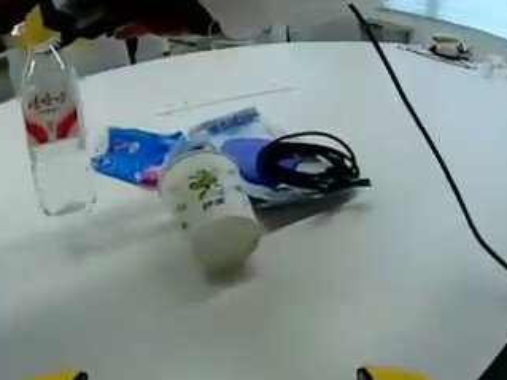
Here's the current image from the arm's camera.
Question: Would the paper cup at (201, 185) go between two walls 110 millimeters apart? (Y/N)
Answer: Y

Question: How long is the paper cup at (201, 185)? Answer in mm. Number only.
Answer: 99

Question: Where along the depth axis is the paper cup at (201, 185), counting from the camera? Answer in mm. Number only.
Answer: 252

